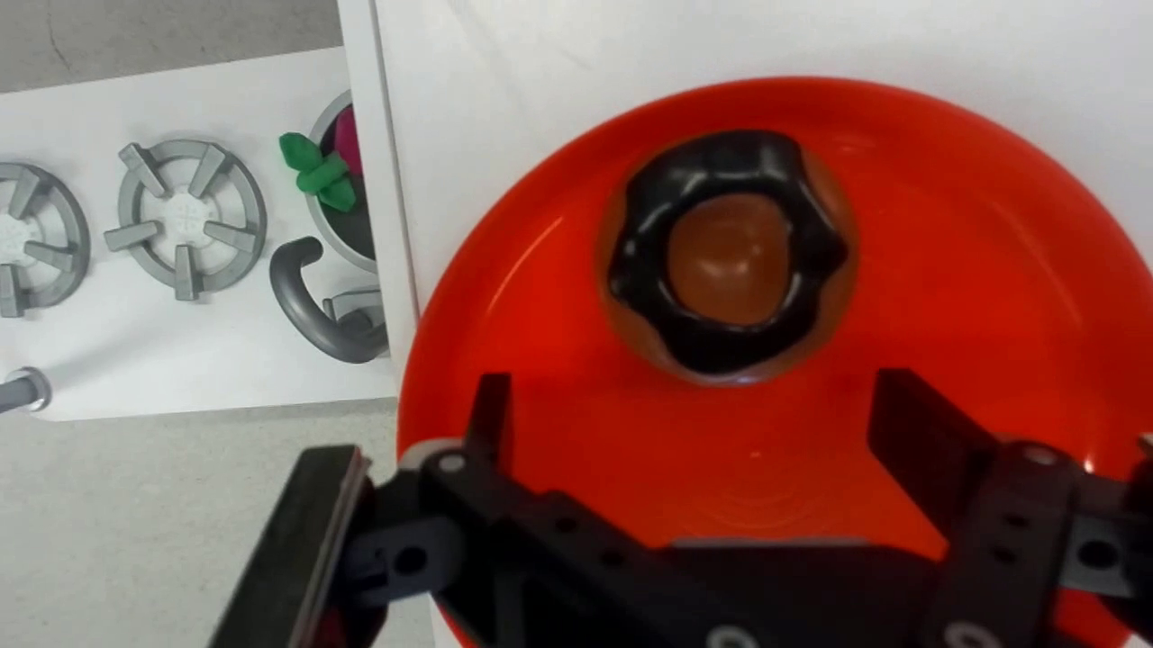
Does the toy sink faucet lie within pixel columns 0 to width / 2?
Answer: yes
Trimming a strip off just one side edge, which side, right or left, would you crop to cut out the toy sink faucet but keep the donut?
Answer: left
